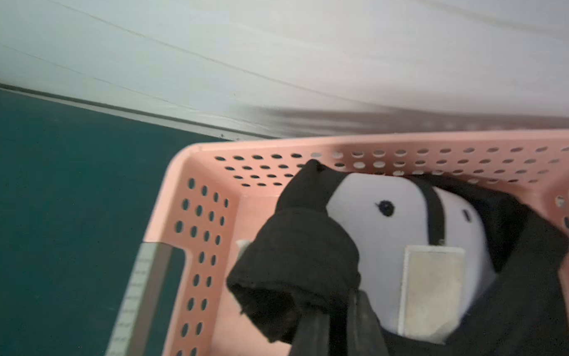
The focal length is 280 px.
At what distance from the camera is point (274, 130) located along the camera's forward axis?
1.037 ft

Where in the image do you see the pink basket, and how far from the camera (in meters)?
(399,147), 0.179 meters

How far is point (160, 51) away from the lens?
268mm

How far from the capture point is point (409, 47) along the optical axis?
0.561 ft

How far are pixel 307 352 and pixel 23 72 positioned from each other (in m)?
0.482

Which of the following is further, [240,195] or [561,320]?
[240,195]

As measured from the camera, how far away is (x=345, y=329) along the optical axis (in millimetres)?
83

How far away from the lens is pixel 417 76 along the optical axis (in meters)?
0.188

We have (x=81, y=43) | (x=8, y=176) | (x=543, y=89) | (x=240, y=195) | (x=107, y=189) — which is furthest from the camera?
(x=8, y=176)

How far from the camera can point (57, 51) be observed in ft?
1.067

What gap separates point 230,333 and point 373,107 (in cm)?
20.2

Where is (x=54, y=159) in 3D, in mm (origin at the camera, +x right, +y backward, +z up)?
(-267, -385, 24)

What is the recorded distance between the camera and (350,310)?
8.3 cm

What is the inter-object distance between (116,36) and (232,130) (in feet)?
0.428

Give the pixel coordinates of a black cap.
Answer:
(299, 264)

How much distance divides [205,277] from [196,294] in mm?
12

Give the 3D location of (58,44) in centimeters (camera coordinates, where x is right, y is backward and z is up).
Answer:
(-22.3, -31.4, 12.8)

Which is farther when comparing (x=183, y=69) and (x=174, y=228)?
(x=183, y=69)

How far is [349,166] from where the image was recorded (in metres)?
0.206
